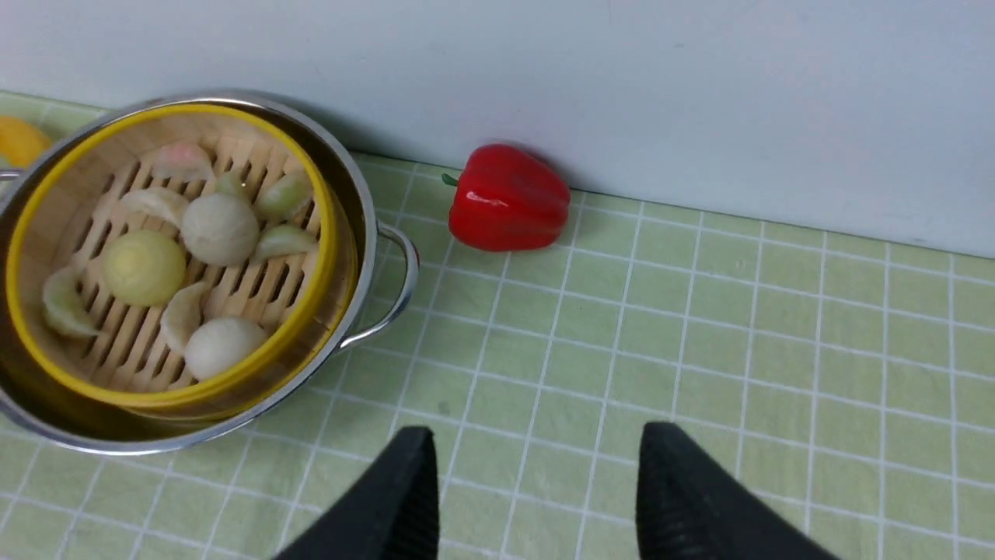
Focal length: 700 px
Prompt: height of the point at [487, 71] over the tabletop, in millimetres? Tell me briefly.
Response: Its height is 127 mm.

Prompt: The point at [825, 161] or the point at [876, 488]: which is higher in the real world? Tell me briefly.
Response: It's the point at [825, 161].

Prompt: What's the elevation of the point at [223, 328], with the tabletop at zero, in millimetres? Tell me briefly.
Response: Its height is 84 mm.

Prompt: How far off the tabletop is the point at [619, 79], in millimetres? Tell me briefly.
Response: It's 140 mm up.

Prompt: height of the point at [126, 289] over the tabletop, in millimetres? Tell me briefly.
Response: It's 93 mm up.

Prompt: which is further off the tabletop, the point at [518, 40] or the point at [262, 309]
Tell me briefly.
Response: It's the point at [518, 40].

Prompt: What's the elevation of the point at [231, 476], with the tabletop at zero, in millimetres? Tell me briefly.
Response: Its height is 0 mm.

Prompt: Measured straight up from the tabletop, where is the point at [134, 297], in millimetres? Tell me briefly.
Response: It's 87 mm up.

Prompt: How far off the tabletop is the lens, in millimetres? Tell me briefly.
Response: The camera is at 496 mm.

